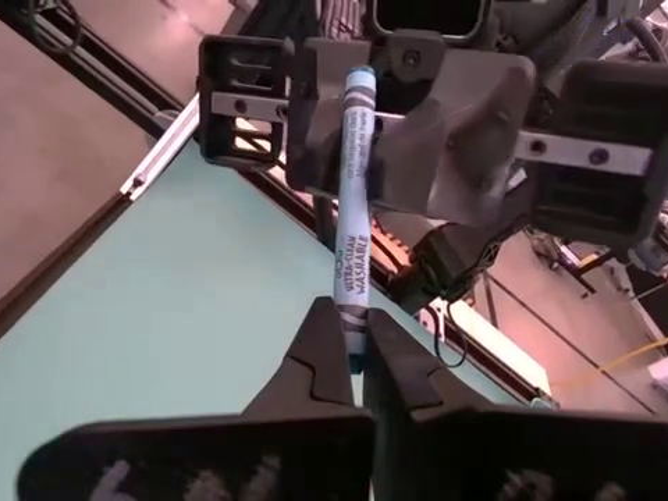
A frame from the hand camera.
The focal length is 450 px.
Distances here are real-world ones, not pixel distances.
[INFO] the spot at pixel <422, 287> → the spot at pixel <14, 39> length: 179.6 centimeters
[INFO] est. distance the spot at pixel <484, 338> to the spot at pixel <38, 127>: 149.5 centimeters
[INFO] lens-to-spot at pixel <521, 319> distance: 330.2 centimeters
